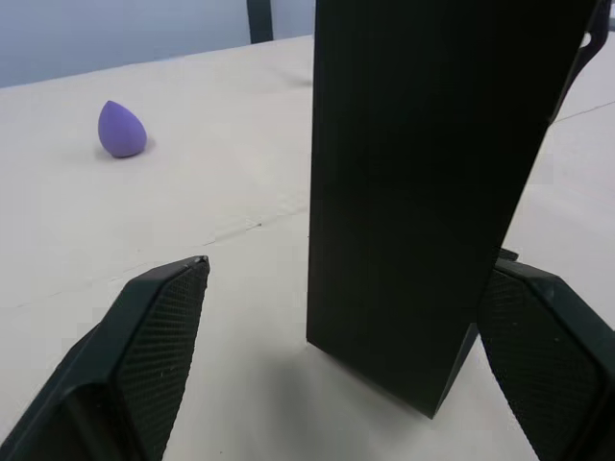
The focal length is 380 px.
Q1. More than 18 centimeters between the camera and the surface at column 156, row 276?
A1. no

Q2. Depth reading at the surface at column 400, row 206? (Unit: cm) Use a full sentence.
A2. From where the picture was taken, the surface at column 400, row 206 is about 9.4 centimeters away.

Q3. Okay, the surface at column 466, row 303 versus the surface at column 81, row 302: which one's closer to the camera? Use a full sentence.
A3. From the camera's viewpoint, the closer of the surface at column 466, row 303 and the surface at column 81, row 302 is the surface at column 466, row 303.

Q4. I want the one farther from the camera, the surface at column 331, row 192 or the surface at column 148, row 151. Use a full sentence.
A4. Between the surface at column 331, row 192 and the surface at column 148, row 151, the one lying at greater depth is the surface at column 148, row 151.

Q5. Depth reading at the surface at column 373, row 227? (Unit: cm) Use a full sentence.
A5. The distance between the camera and the surface at column 373, row 227 comes out to 10.1 centimeters.

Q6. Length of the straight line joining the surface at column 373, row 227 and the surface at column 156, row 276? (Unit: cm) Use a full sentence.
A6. A straight line from the surface at column 373, row 227 to the surface at column 156, row 276 would be 5.5 centimeters long.

